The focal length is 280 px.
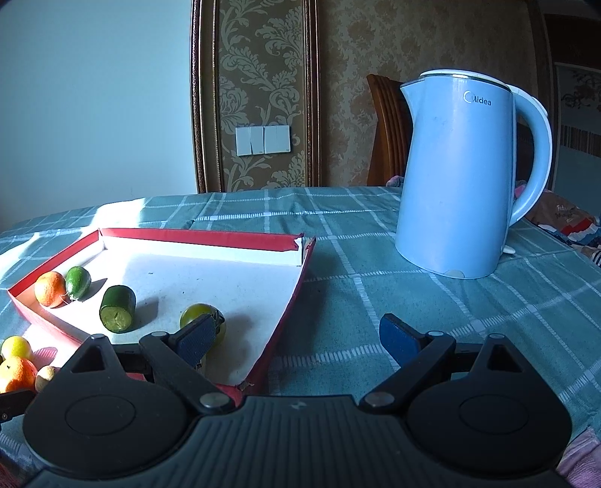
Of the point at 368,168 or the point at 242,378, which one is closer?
the point at 242,378

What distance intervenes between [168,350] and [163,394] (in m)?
0.03

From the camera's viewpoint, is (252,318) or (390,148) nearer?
(252,318)

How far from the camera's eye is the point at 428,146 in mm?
273

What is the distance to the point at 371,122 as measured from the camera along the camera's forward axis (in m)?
1.00

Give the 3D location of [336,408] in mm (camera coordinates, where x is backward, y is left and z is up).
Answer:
(-54, -8, -34)

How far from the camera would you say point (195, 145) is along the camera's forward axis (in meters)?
0.75

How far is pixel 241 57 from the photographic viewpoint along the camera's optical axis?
69.8 centimetres

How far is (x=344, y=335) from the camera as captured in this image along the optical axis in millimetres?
217

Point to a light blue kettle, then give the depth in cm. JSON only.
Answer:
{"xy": [458, 176], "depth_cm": 25.6}

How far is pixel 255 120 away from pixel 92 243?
0.63 meters

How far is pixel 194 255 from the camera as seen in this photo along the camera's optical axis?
325 millimetres

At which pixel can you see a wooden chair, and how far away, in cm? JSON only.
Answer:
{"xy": [387, 128], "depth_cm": 90.5}

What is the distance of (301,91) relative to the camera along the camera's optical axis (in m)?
0.81

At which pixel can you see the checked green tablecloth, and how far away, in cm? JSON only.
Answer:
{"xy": [357, 300], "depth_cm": 25.7}

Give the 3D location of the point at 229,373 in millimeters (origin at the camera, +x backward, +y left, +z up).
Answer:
(-179, 48, -86)

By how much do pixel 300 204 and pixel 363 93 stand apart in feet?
2.37

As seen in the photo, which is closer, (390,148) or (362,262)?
(362,262)

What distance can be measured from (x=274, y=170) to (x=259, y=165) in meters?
0.06

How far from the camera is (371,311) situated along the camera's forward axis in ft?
0.80
